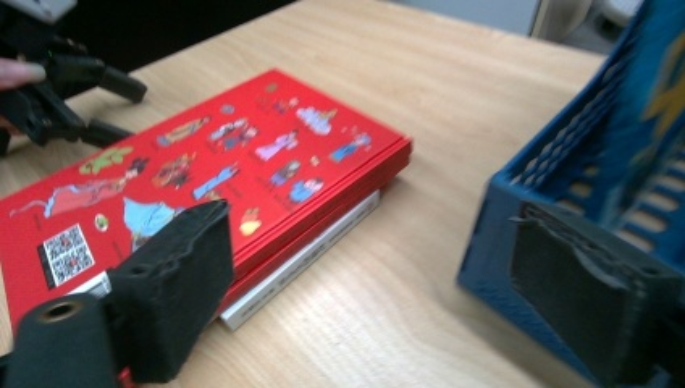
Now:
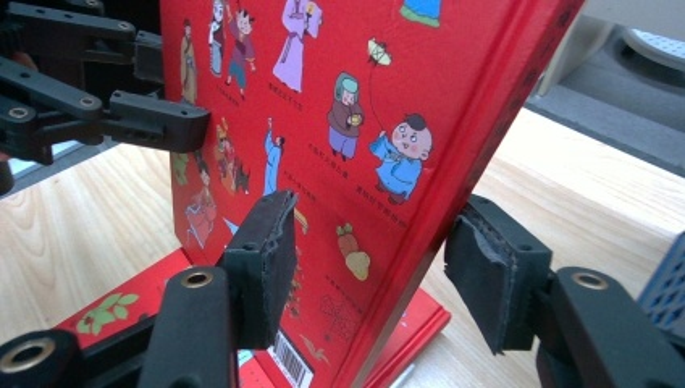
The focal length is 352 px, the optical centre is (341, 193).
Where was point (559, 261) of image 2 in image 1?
[510, 124]
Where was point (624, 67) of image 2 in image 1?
[604, 38]
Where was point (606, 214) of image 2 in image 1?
[554, 91]
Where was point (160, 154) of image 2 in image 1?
[153, 82]
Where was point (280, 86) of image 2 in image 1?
moved
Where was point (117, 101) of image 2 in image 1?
moved
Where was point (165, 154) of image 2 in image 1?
[158, 82]
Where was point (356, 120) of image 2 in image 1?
moved
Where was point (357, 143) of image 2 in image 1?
moved
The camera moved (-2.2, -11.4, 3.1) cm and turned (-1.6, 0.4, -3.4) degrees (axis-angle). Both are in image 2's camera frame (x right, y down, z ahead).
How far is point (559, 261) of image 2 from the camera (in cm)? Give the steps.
Match in image 1: (510, 124)
Lens distortion: small
Corrected for the turn = (510, 124) rotated by (1.6, -0.4, 3.4) degrees = (512, 124)
Shift in y = 124 - 261 = -137 px
Pixels from centre = 124 - 193 = -69 px
Depth = (focal length * move down - pixels from centre * move ahead) / shift = (352 * (-11.4) - (-69) * 3.1) / (-137) = (-4012.8 - (-213.9)) / (-137) = -3798.9 / (-137) = 27.7 cm
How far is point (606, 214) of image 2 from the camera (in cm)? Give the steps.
Match in image 1: (554, 91)
Lens distortion: small
Corrected for the turn = (554, 91) rotated by (1.6, -0.4, 3.4) degrees = (558, 94)
Shift in y = 94 - 214 = -120 px
Pixels from centre = 94 - 193 = -99 px
Depth = (focal length * move down - pixels from centre * move ahead) / shift = (352 * (-11.4) - (-99) * 3.1) / (-120) = (-4012.8 - (-306.9)) / (-120) = -3705.9 / (-120) = 30.9 cm
